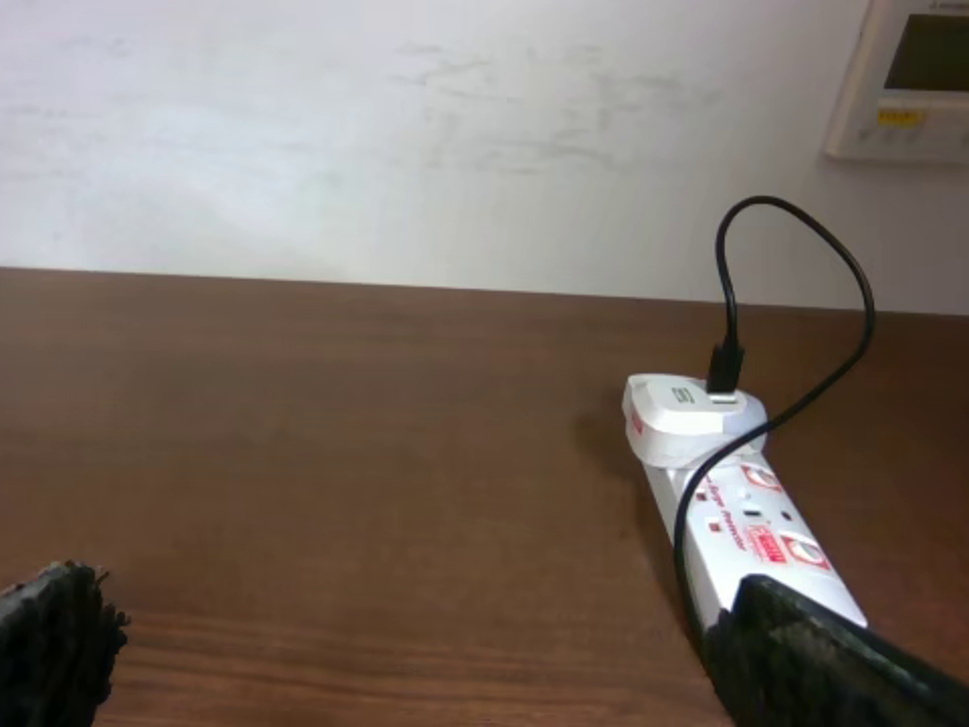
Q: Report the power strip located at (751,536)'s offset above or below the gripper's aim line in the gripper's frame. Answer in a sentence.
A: It's 135mm down in the gripper's frame.
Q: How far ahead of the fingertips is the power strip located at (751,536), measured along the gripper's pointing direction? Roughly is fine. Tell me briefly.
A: 180mm.
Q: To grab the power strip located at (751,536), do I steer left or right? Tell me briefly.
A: Right!
